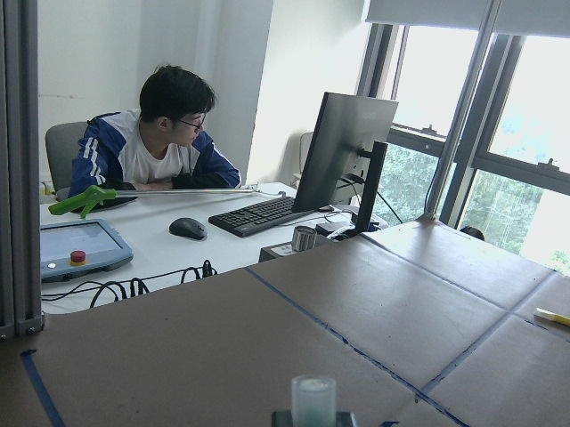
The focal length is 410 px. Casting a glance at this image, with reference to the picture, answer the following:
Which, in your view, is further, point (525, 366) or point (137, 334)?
point (525, 366)

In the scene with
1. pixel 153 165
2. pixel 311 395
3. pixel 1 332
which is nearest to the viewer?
pixel 311 395

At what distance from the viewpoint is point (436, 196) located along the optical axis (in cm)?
132.4

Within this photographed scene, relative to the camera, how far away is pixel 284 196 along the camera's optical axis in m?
1.642

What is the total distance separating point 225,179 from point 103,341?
106.7cm

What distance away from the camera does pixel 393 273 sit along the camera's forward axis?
3.075 feet

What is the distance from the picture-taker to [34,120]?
450 mm

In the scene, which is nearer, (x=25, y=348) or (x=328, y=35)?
(x=25, y=348)

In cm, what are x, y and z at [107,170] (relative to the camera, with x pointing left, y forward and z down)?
(56.1, 130.6, -14.4)

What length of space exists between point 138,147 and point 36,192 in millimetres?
962

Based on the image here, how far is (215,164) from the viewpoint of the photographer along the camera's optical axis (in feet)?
5.238

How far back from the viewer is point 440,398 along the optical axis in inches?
22.70

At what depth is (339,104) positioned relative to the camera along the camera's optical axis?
1.045 metres

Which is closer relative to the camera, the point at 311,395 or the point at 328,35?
the point at 311,395

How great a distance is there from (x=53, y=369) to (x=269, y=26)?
2.094 m

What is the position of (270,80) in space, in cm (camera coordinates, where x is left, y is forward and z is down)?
(8.6, 234.7, -76.8)

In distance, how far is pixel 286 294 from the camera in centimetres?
76.4

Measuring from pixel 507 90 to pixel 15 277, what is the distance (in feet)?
9.003

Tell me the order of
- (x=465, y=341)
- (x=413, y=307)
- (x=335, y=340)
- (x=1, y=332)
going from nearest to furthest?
(x=1, y=332) → (x=335, y=340) → (x=465, y=341) → (x=413, y=307)

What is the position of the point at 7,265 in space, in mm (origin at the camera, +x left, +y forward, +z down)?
(327, 486, 59)

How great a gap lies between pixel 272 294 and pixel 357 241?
39.2 centimetres

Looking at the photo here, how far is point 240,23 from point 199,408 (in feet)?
7.432

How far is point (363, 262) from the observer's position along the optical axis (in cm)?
96.0
